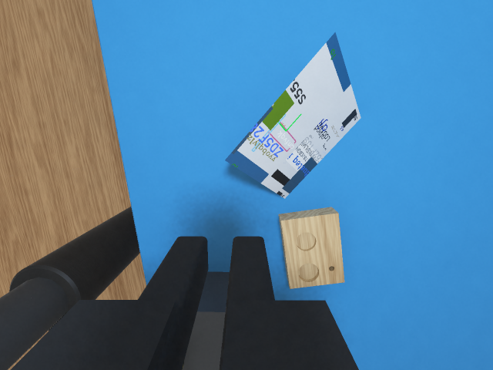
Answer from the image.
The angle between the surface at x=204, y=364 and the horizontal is 0 degrees.
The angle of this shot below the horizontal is 79 degrees.
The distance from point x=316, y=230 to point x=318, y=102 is 13.4 centimetres.
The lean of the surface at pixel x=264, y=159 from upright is 42 degrees.
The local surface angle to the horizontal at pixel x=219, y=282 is 90 degrees.
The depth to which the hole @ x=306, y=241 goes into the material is 0.4 centimetres.
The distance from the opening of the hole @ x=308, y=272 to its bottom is 0.5 centimetres.
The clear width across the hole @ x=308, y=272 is 2.3 centimetres.
